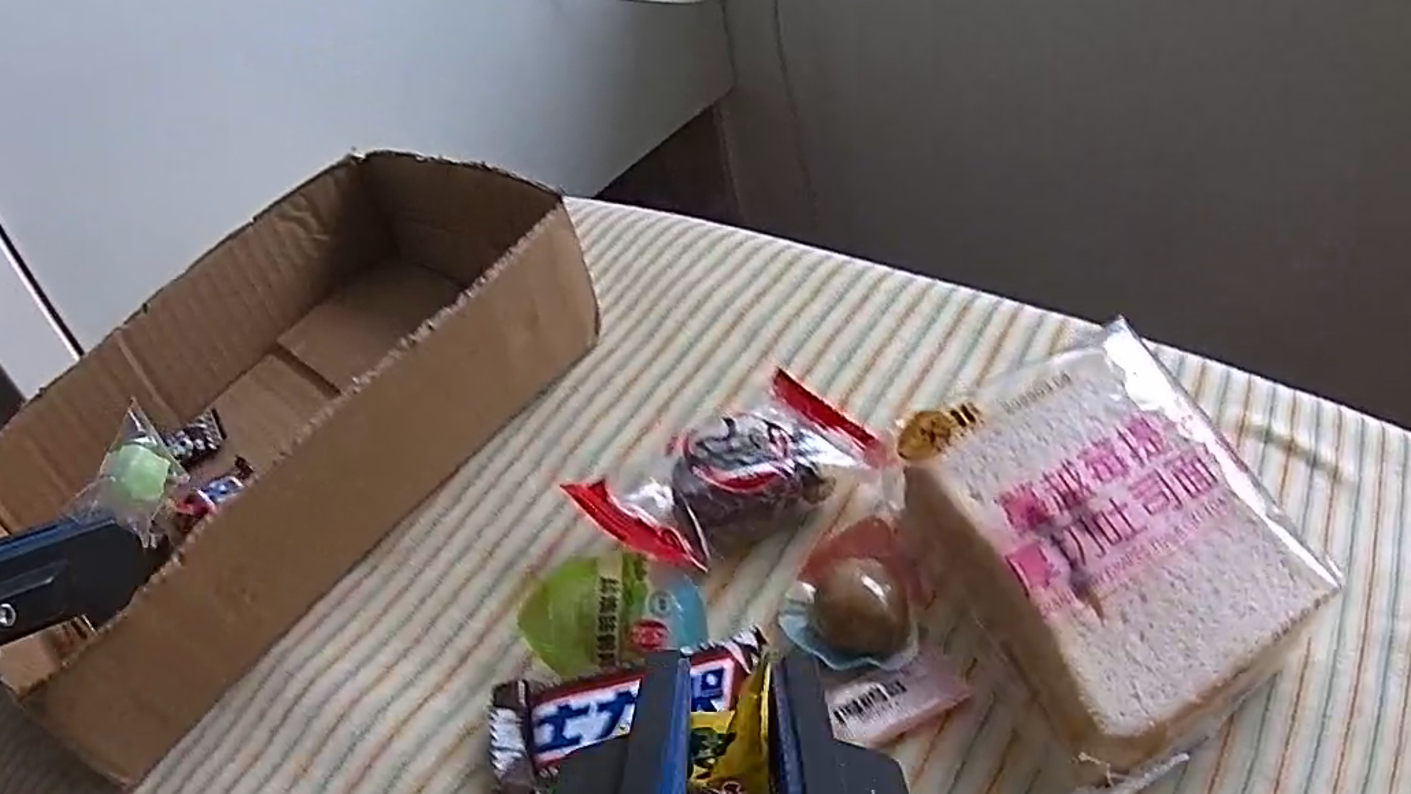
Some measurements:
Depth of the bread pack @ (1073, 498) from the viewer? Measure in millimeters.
203mm
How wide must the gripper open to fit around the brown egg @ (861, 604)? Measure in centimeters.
2.7cm
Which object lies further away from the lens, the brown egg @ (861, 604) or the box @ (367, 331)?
the box
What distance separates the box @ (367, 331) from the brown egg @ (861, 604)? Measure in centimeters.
26.0cm
